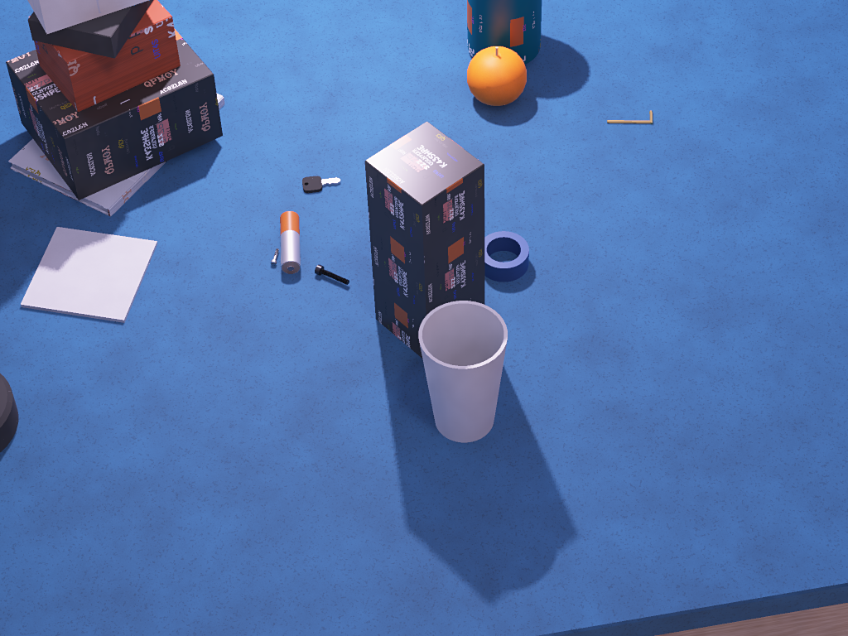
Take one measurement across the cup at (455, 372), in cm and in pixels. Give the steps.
Physical span ≈ 6.6 cm
Edges: (426, 378), (503, 363)
Span in pixels = √((503 − 426)² + (378 − 363)²) = 78 px
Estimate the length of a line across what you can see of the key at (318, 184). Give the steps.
Physical span ≈ 3.4 cm
Edges: (302, 184), (337, 184)
Span in pixels = 337 − 302 = 35 px
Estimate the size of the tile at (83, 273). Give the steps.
Physical span ≈ 10.0 cm
Edges: (38, 266), (140, 282)
Span in pixels = √((140 − 38)² + (282 − 266)²) = 103 px
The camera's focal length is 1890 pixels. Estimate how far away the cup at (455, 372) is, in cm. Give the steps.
Distance = focal length × physical span / span in pixels = 1890 × 6.6 / 78 = 159.9 cm
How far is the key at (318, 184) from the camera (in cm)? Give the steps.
Distance = focal length × physical span / span in pixels = 1890 × 3.4 / 35 = 183.6 cm
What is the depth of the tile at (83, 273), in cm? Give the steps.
Distance = focal length × physical span / span in pixels = 1890 × 10.0 / 103 = 183.5 cm
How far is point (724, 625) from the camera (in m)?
2.56
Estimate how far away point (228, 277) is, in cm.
176.9
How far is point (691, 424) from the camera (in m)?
1.64
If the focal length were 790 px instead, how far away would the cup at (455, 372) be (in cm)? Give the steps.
Distance = focal length × physical span / span in pixels = 790 × 6.6 / 78 = 66.8 cm
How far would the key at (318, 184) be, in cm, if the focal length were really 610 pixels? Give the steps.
Distance = focal length × physical span / span in pixels = 610 × 3.4 / 35 = 59.3 cm
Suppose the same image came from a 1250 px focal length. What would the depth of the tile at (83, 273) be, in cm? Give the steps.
Distance = focal length × physical span / span in pixels = 1250 × 10.0 / 103 = 121.4 cm
